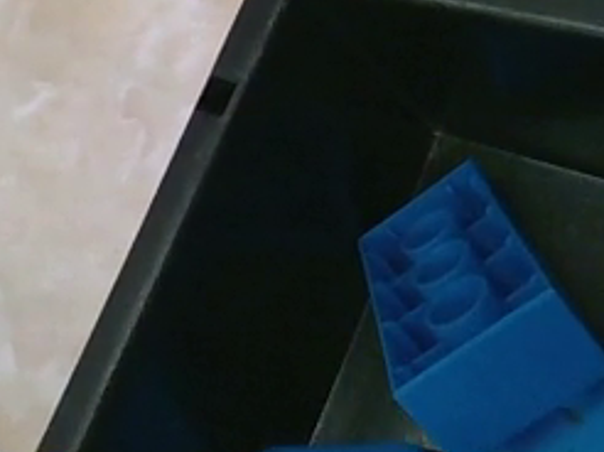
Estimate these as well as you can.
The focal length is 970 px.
<question>In this wrist photo, which way must the blue lego at [489, 350] be shifted sideways to sit at the horizontal centre?
A: left
B: right</question>
<answer>A: left</answer>
<question>Considering only width, is the blue lego at [489, 350] narrow enough to pass between fingers opened to 0.07 m?
A: No
B: Yes</question>
<answer>B: Yes</answer>
